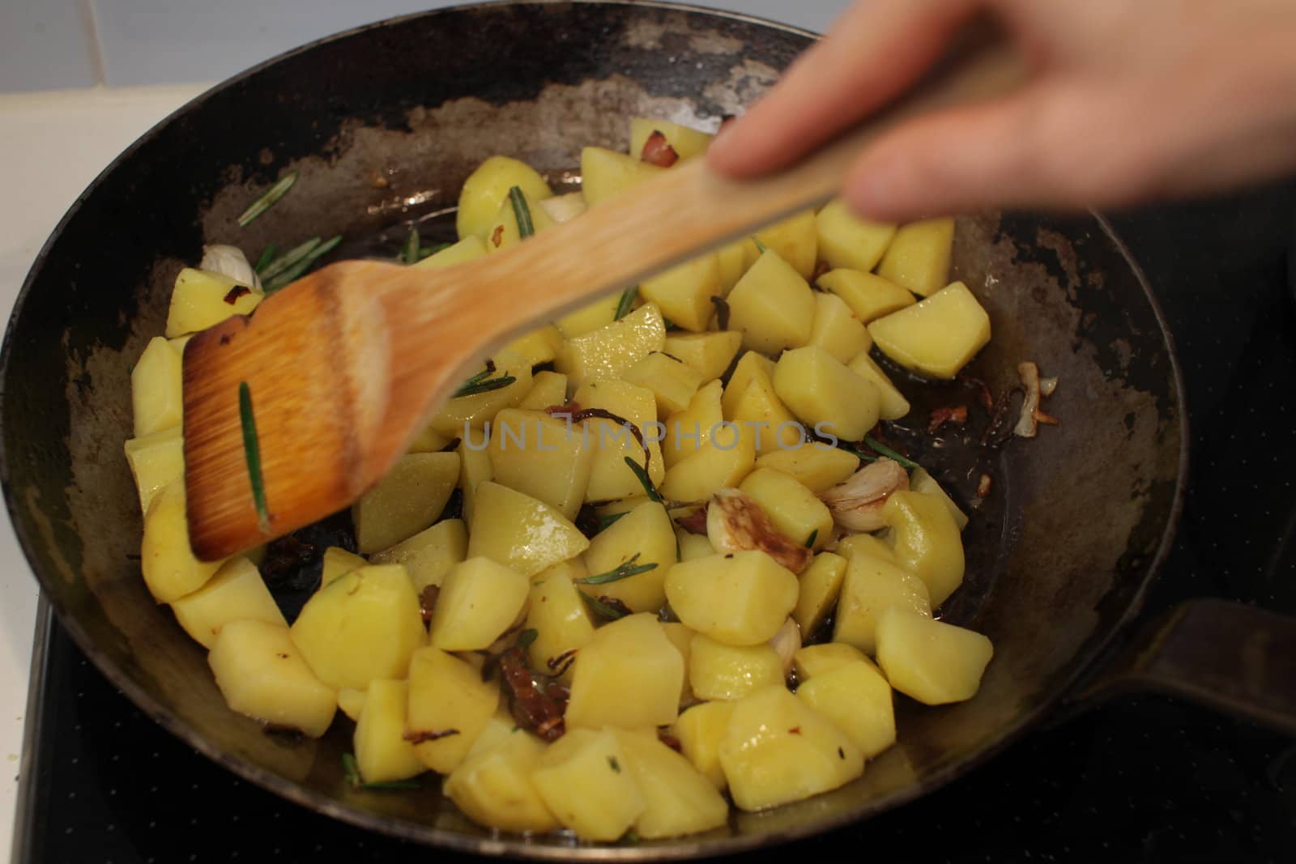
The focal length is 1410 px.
Q: Between the garlic skin at pixel column 865, row 495 and the wooden spatula, which is nearer the lens?
[A] the wooden spatula [B] the garlic skin
A: [A] the wooden spatula
Q: In terms of depth, which comes first from the camera: the surface at column 908, row 266 or the rosemary sprig at pixel column 253, row 455?
[A] the rosemary sprig at pixel column 253, row 455 [B] the surface at column 908, row 266
A: [A] the rosemary sprig at pixel column 253, row 455
Q: How far is the wooden spatula at pixel column 444, row 330 to the diced potato at pixel column 783, row 751?
[A] 2.6 inches [B] 4.6 inches
A: [B] 4.6 inches
Q: Distance of the diced potato at pixel column 783, row 751 from the lens?
[A] 26.1 inches [B] 17.7 inches [C] 38.4 inches [D] 12.0 inches
A: [D] 12.0 inches
Q: Checking: how far is the surface at column 1062, row 146 from my camera right now?
[A] 13.0 inches [B] 19.6 inches [C] 8.6 inches [D] 5.7 inches
A: [C] 8.6 inches
Q: What is the Euclidean distance between the rosemary sprig at pixel column 253, row 455 and the garlic skin at pixel column 865, row 495?
[A] 6.1 inches [B] 26.4 inches [C] 12.7 inches [D] 54.9 inches
A: [A] 6.1 inches
